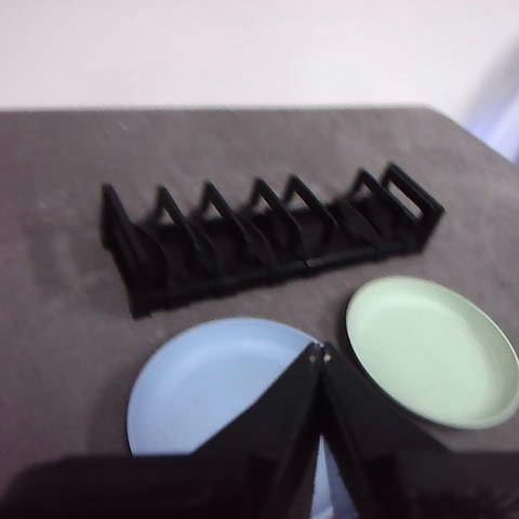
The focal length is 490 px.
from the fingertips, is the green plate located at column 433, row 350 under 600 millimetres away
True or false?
true
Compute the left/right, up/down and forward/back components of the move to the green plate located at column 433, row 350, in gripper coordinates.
127 millimetres right / 217 millimetres down / 367 millimetres forward
